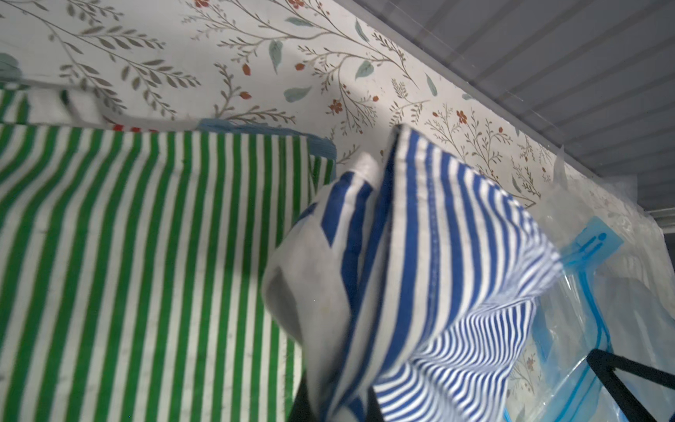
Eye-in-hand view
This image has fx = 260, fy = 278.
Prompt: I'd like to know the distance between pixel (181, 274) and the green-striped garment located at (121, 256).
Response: around 1.1 inches

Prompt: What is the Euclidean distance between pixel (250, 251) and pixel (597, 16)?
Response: around 16.9 inches

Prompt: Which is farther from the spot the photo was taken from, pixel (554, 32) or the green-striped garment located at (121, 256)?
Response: pixel (554, 32)

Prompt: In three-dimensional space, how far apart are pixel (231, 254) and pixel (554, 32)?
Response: around 16.8 inches

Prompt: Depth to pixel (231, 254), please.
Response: around 5.7 inches

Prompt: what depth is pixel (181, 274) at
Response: around 5.3 inches

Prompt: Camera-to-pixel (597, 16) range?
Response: around 11.5 inches

